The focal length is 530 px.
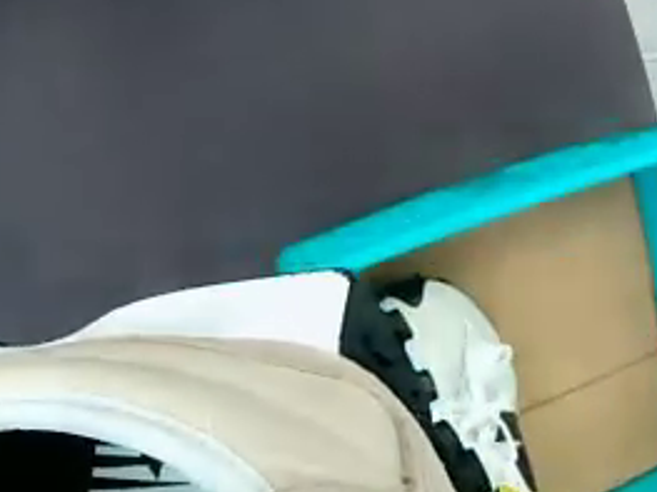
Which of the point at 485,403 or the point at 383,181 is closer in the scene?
the point at 485,403

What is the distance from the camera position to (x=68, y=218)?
0.398m

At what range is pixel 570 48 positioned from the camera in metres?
0.382

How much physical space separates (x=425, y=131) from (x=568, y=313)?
198 millimetres

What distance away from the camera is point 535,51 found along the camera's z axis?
0.383m

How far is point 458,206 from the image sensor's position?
299mm

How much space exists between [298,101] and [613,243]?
287 millimetres

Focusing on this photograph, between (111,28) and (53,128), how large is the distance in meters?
0.090

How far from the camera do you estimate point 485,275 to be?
0.408 m

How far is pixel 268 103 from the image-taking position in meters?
0.388

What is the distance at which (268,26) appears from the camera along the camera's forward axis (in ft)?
1.239

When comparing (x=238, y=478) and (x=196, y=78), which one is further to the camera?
(x=196, y=78)

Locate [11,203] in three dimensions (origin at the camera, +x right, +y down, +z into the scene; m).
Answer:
(-0.277, -0.042, 0.393)

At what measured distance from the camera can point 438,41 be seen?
38.2cm

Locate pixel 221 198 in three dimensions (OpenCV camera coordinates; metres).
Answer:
(-0.083, -0.037, 0.399)

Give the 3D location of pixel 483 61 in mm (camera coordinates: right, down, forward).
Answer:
(115, -148, 384)

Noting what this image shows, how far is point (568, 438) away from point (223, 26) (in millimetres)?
471

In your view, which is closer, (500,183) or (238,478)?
(238,478)

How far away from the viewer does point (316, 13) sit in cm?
37.7

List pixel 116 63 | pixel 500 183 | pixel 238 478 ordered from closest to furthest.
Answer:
pixel 238 478
pixel 500 183
pixel 116 63

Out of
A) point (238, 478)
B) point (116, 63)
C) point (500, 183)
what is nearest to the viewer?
point (238, 478)

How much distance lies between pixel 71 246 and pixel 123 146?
0.300 feet

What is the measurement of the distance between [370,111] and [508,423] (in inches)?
9.92
